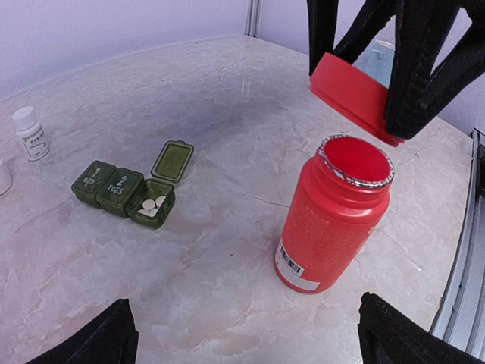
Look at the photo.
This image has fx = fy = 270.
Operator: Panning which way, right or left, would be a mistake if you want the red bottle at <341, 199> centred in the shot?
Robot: left
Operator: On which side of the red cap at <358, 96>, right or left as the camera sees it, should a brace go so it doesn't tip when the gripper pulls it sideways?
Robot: left
